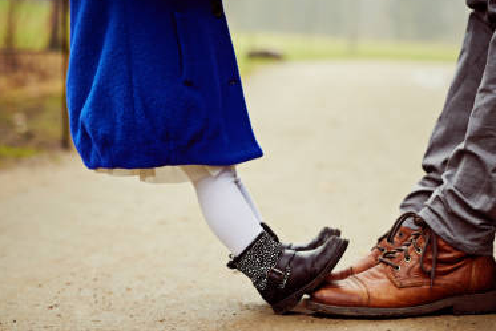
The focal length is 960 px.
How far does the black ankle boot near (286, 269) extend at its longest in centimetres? Approximately 17 cm.
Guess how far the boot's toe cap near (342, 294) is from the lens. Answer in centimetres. Approximately 146 cm.
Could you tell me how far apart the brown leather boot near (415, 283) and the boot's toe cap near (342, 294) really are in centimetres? Approximately 11 cm.
